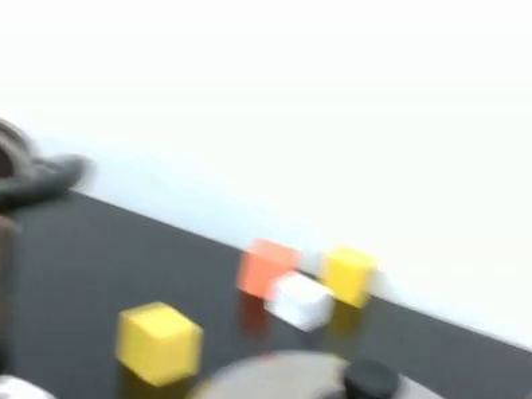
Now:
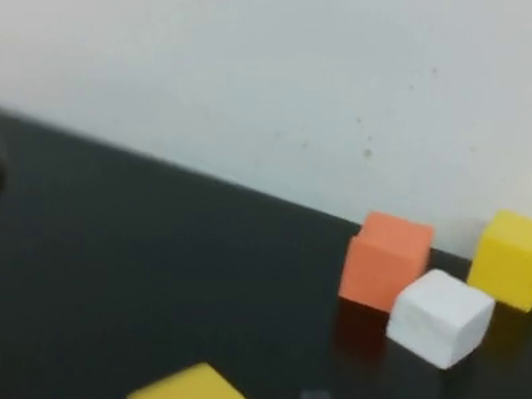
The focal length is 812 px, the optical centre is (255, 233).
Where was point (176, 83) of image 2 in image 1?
[140, 158]
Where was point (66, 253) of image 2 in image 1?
[70, 257]
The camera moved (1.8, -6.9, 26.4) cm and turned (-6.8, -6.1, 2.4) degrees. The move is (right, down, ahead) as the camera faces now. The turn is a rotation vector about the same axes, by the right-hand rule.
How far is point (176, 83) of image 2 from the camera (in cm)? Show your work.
Match in image 1: (140, 158)
Lens distortion: small
Without the rotation = (140, 158) rotated by (6.8, 6.1, -2.4) degrees = (221, 64)
Shift in x = 221 − 176 = 45 px
Pixels from centre = 221 − 255 = -34 px
Depth = (focal length × move right − pixels from centre × move ahead) / shift = (812 × 1.8 − (-34) × 26.4) / 45 = (1461.6 − (-897.6)) / 45 = 2359.2 / 45 = 52.4 cm
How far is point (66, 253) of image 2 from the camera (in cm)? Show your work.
Match in image 1: (70, 257)
Lens distortion: small
Without the rotation = (70, 257) rotated by (6.8, 6.1, -2.4) degrees = (158, 167)
Shift in x = 158 − 66 = 92 px
Pixels from centre = 158 − 255 = -97 px
Depth = (focal length × move right − pixels from centre × move ahead) / shift = (812 × 1.8 − (-97) × 26.4) / 92 = (1461.6 − (-2560.8)) / 92 = 4022.4 / 92 = 43.7 cm
